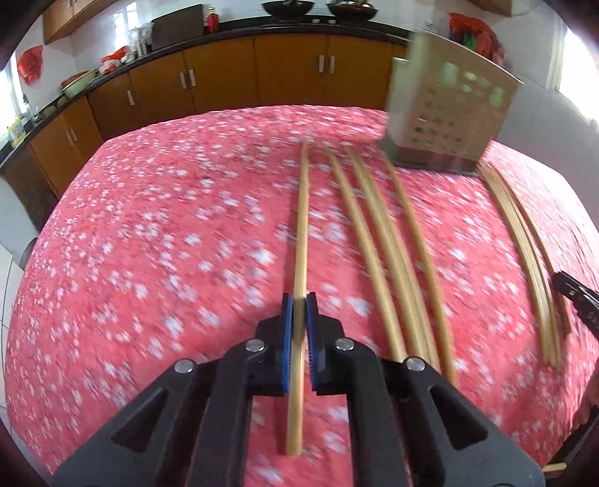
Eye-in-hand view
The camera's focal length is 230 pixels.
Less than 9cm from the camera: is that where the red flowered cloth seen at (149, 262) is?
No
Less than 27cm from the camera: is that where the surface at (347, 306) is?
Yes
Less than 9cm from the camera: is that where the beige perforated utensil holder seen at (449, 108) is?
No
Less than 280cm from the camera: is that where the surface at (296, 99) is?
Yes
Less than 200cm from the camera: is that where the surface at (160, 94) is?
Yes
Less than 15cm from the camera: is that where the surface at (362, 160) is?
No
